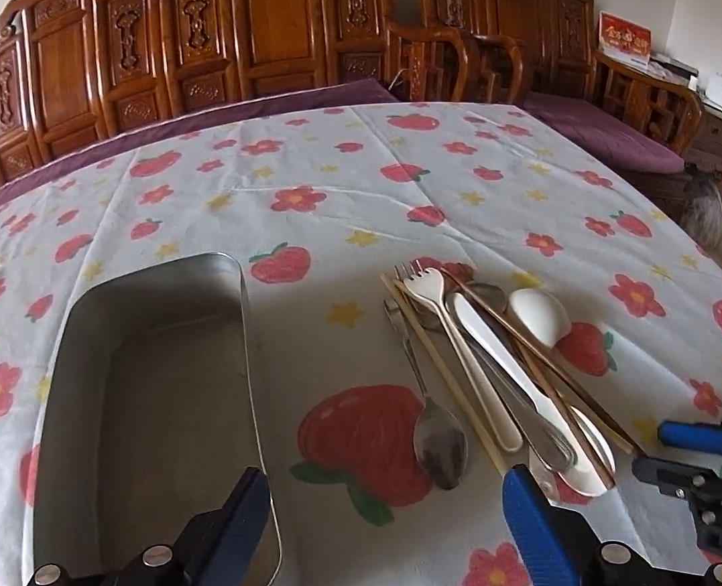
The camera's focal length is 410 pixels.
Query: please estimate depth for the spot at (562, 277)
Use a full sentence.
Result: The camera sees the spot at (562, 277) at a depth of 31.8cm.
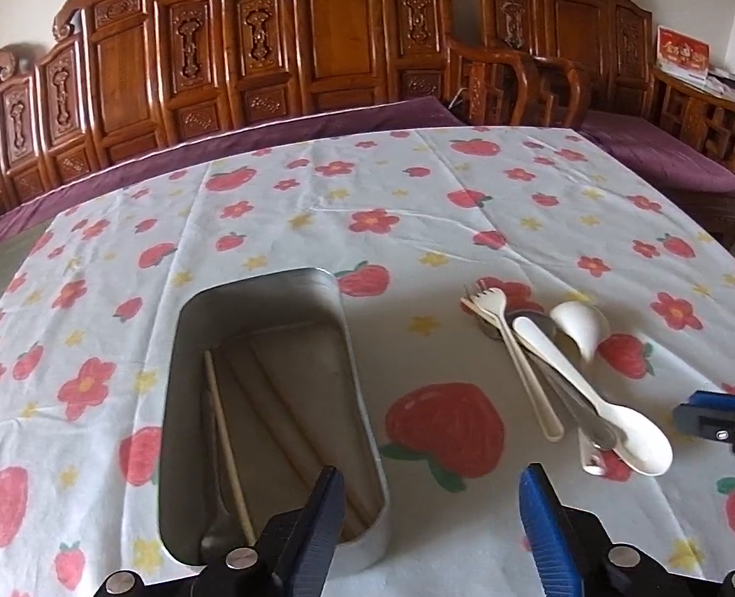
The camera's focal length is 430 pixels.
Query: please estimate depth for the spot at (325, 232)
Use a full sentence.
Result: The camera sees the spot at (325, 232) at a depth of 46.7cm.
